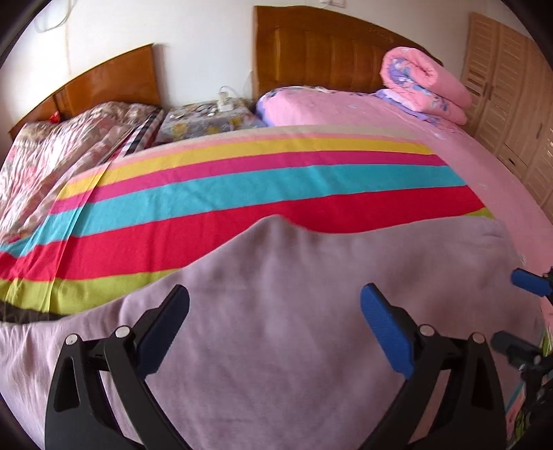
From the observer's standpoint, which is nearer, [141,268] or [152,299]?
[152,299]

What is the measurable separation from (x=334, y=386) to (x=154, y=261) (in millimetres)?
186

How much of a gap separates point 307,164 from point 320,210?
3.60 inches

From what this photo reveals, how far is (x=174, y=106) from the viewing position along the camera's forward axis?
1.14 meters

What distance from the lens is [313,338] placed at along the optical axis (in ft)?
0.44

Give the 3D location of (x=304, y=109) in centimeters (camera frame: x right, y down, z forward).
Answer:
(11.6, -48.1, 77.5)

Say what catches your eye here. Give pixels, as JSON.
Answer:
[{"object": "wardrobe", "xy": [512, 87]}]

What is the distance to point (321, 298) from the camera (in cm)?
15.4

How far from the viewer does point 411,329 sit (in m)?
0.07

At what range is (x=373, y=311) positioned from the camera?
0.09 meters

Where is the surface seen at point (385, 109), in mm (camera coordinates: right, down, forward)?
(609, -656, 945)

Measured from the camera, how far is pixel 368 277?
166mm

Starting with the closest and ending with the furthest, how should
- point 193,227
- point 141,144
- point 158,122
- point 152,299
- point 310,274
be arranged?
point 152,299 → point 310,274 → point 193,227 → point 141,144 → point 158,122

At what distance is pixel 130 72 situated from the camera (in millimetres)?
806

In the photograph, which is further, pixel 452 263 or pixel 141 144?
pixel 141 144

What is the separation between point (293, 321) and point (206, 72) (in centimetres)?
145.2

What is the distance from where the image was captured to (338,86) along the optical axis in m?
1.15

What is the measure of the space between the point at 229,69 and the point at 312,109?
747mm
